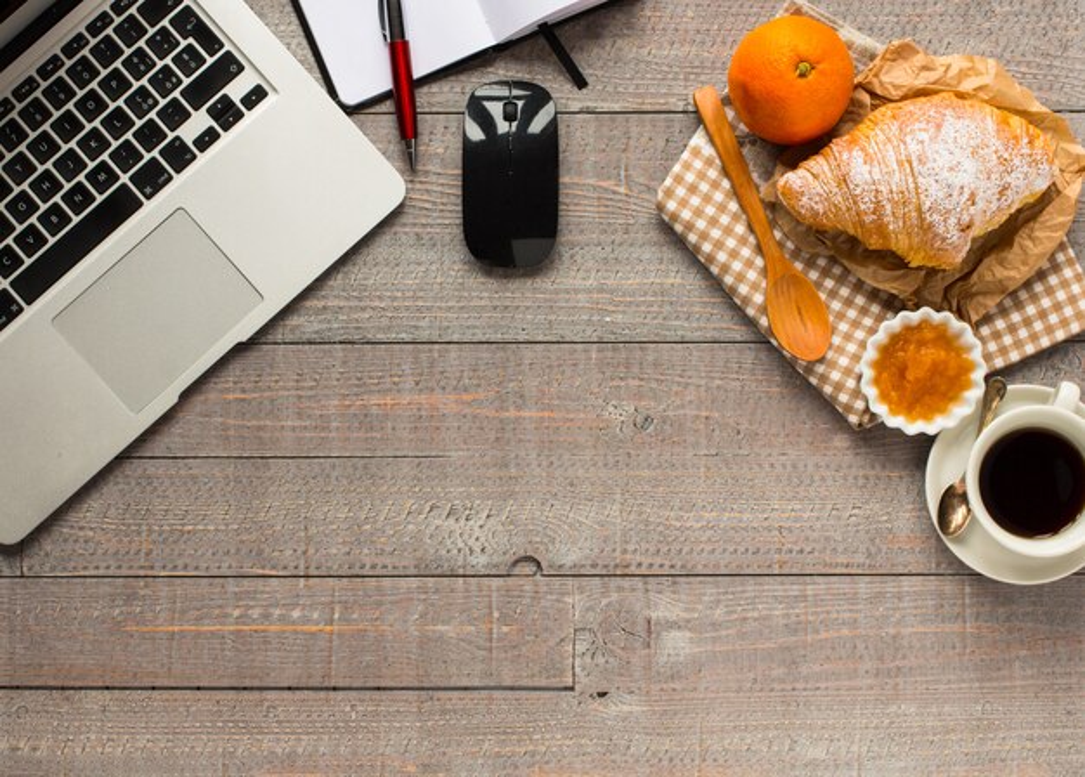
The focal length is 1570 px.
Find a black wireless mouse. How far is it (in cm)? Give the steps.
Position in the image: (510, 174)
Edges: (510, 82), (510, 266)
Span in the image = 266 − 82 = 184 px
True span ≈ 11.3 cm
Distance = focal length × true span ÷ span in the image = 1570 × 11.3 ÷ 184 = 96.4 cm
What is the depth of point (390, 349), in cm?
99.9
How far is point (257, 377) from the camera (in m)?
0.998
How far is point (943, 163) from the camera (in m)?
0.912
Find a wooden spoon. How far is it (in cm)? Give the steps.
Position in the image: (784, 278)
Edges: (704, 87), (815, 358)
Span in the image = √((815 − 704)² + (358 − 87)²) = 293 px
True span ≈ 18.1 cm
Distance = focal length × true span ÷ span in the image = 1570 × 18.1 ÷ 293 = 97.0 cm
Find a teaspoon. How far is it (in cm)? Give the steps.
Position in the image: (957, 489)
Edges: (945, 536), (999, 378)
Span in the image = √((999 − 945)² + (536 − 378)²) = 167 px
True span ≈ 10.2 cm
Distance = focal length × true span ÷ span in the image = 1570 × 10.2 ÷ 167 = 95.9 cm
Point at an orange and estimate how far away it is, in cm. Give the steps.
Position in the image: (791, 80)
Edges: (763, 137), (818, 21)
Span in the image = √((818 − 763)² + (137 − 21)²) = 128 px
True span ≈ 7.5 cm
Distance = focal length × true span ÷ span in the image = 1570 × 7.5 ÷ 128 = 92.0 cm
